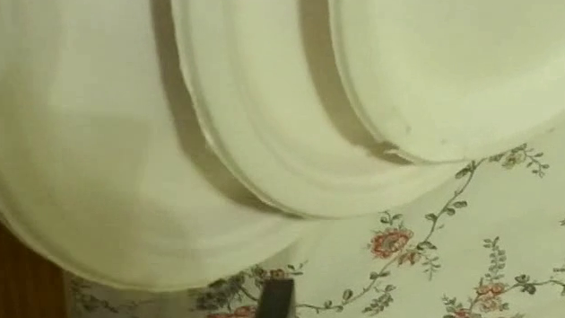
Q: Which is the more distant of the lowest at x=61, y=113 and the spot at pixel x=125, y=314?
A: the spot at pixel x=125, y=314
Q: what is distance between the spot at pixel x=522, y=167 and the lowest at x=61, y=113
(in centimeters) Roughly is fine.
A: 28 centimeters
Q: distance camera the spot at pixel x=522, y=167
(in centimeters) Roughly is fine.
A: 39 centimeters
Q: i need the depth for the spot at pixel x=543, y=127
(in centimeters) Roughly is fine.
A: 33 centimeters
